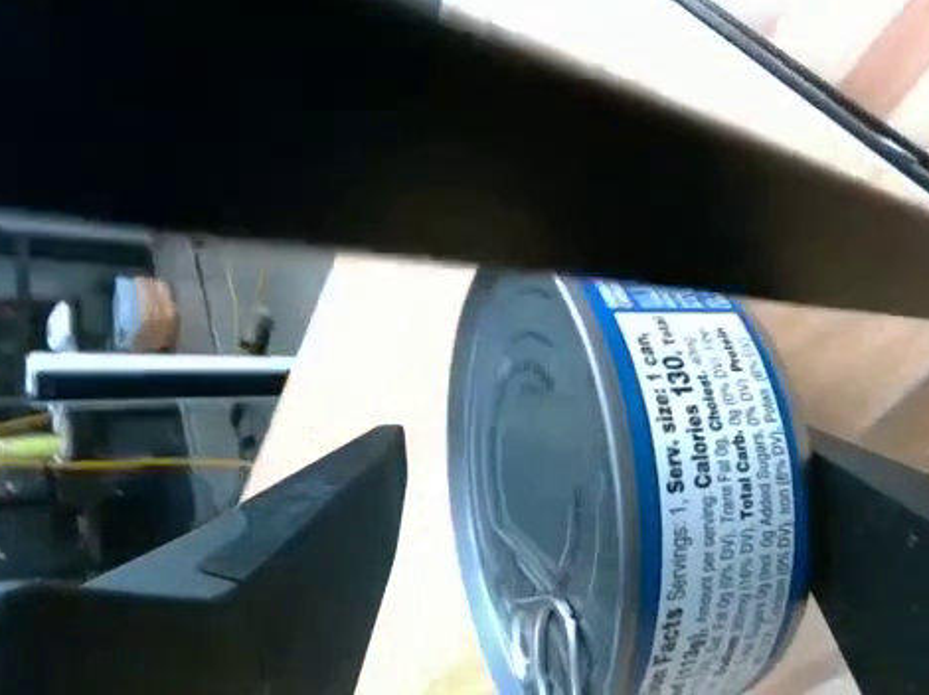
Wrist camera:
Should you shift left or right to be lined up with the lid @ (x=524, y=500)?
[A] left
[B] right
[A] left
Given the wrist camera frame, should the end effector be moved up or down to point directly at the lid @ (x=524, y=500)?
[A] down
[B] up
[A] down
For the silver-blue tin @ (x=623, y=476), what's the left/right correction for the gripper?
Right 0.2 cm.
How far does the silver-blue tin @ (x=623, y=476) lie from the point of view of this shot?
[A] 8.8 cm
[B] 5.8 cm
[A] 8.8 cm
